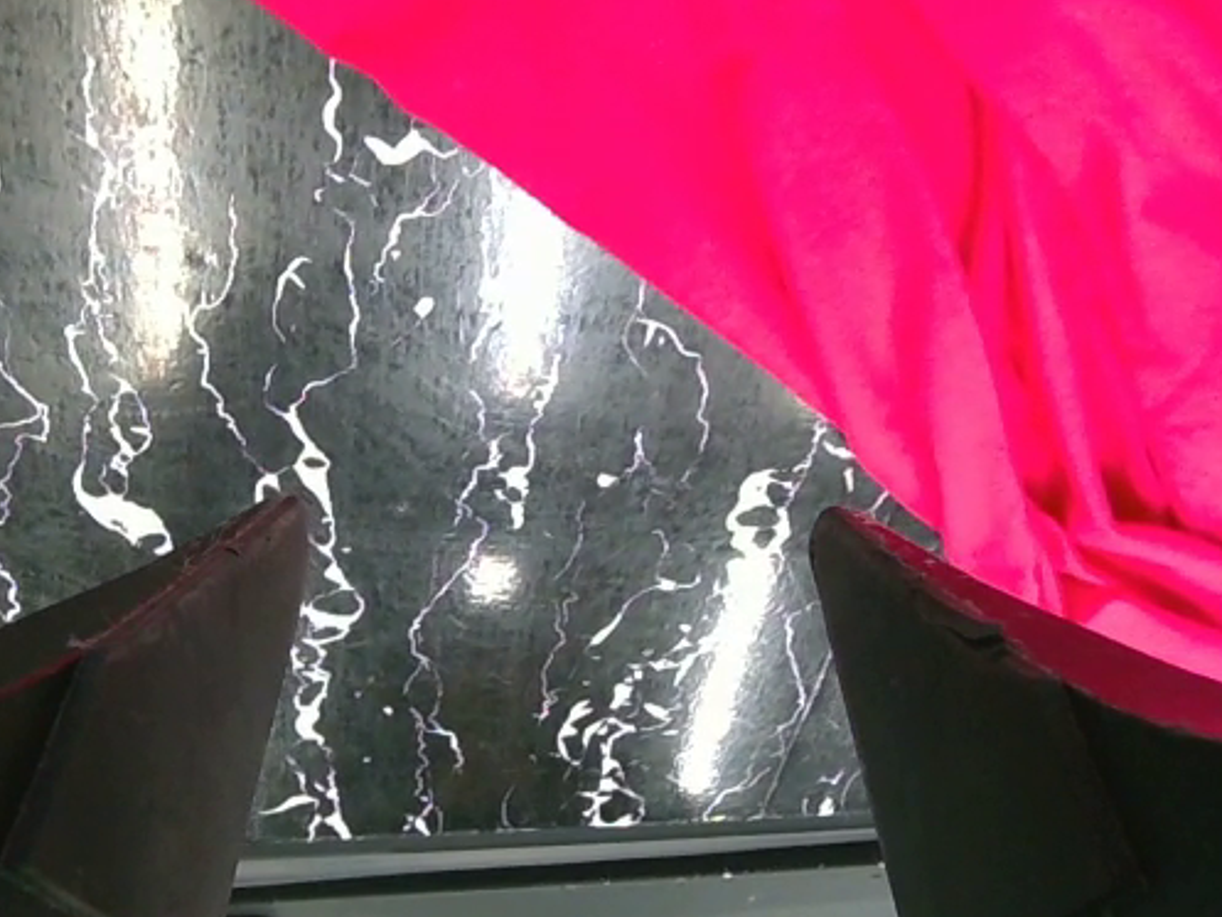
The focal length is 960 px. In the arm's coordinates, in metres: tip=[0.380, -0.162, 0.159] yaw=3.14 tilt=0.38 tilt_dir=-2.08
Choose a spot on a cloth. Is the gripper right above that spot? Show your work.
Cloth: pixel (960, 99)
Going straight down, the gripper lands at: (473, 210)
Error right in the picture: about 0.136 m
Error up in the picture: about 0.030 m
Picture right, in the arm's axes = (cos(yaw), sin(yaw)) = (cos(3.14), sin(3.14)) = (-1.000, 0.002)
Picture up, in the arm's axes = (-sin(yaw), cos(yaw)) = (-0.002, -1.000)
Move = error right * picture right + error up * picture up = 0.136 * (-1.000, 0.002) + 0.030 * (-0.002, -1.000) = (-0.136, -0.030) m
New position = tip + move = (0.380, -0.162) + (-0.136, -0.030) = (0.244, -0.192) m
Length of the move = sqrt((-0.136)^2 + (-0.030)^2) = 0.139 m
Lined up (within 0.02 m)? 0.139 >= 0.02, so no
